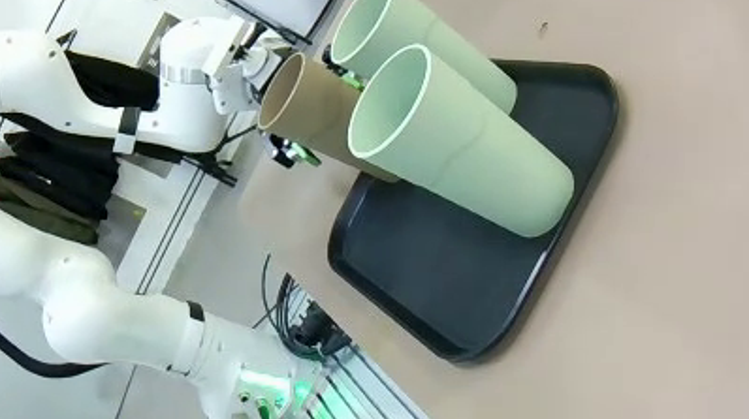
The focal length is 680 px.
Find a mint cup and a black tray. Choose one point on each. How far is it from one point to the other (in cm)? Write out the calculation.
Mint cup: pixel (420, 124), depth: about 41.7 cm
Black tray: pixel (441, 269), depth: about 59.8 cm
Offset in the image plane: about 10.1 cm
Depth offset = 59.8 - 41.7 = 18.1 cm
Total distance = sqrt(offset in the image plane^2 + depth offset^2) = sqrt(10.1^2 + 18.1^2) = 20.7 cm
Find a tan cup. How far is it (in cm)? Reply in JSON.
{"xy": [307, 106], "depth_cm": 63.2}
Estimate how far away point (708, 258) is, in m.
0.371
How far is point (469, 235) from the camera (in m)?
0.583
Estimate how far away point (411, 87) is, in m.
0.484
